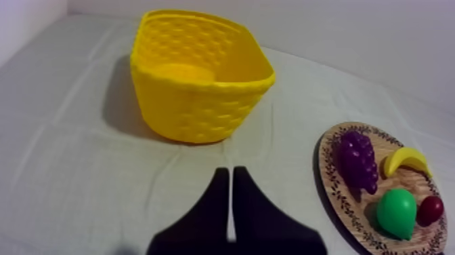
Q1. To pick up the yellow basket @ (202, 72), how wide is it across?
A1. About 17.1 centimeters

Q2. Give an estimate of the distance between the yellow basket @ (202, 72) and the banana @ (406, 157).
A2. About 45.2 centimeters

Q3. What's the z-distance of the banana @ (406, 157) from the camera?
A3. About 43.8 centimeters

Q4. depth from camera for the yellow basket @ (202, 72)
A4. About 51.5 centimeters

